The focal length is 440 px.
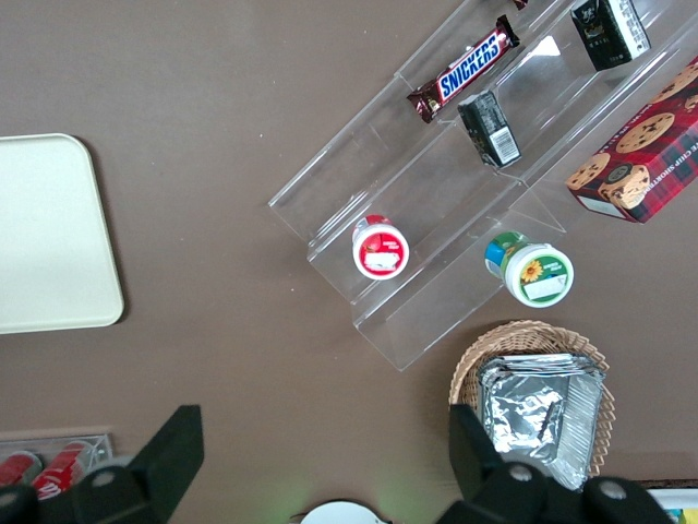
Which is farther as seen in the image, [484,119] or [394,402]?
[394,402]

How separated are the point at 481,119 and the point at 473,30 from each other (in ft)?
0.565

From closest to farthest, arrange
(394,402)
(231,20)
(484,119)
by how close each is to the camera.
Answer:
1. (484,119)
2. (231,20)
3. (394,402)

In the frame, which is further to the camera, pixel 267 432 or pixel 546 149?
pixel 267 432

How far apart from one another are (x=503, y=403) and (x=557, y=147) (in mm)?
332

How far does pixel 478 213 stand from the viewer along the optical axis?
0.549 meters

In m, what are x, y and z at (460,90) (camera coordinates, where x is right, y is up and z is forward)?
(0.110, 0.176, 0.454)

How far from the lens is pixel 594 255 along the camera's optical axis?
597mm

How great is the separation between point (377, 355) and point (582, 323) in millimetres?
298

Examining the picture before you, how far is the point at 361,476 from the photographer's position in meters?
0.681

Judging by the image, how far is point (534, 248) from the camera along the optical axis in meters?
0.359

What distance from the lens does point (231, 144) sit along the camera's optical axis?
1.757ft

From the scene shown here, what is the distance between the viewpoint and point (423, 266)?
1.825 ft

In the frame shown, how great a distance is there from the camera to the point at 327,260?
559mm

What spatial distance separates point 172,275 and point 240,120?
0.224m

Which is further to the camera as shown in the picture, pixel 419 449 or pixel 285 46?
pixel 419 449

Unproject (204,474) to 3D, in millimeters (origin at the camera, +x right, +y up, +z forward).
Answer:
(-239, -341, 688)

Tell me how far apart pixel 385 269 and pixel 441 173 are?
0.217 m

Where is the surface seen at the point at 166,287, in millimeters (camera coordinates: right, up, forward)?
(-255, -39, 585)

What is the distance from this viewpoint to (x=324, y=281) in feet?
1.938

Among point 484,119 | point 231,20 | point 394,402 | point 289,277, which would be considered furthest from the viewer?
point 394,402

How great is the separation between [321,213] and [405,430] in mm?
355

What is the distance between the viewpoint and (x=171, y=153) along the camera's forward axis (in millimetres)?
535
